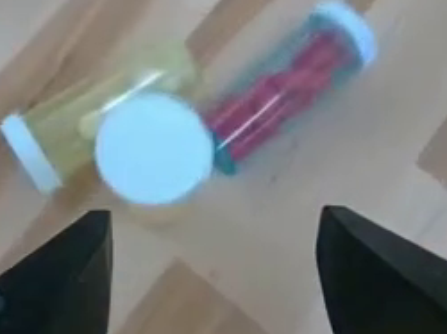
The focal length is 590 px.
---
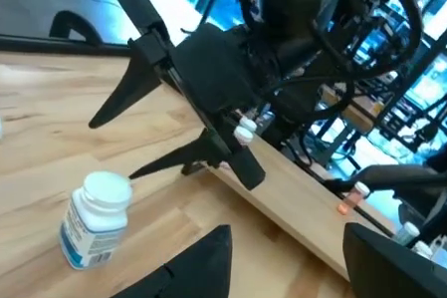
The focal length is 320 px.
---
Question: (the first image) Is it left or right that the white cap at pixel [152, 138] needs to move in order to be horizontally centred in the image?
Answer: right

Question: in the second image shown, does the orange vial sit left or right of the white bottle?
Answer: right

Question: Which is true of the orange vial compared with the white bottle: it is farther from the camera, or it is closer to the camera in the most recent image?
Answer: farther

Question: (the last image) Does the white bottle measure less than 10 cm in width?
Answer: yep

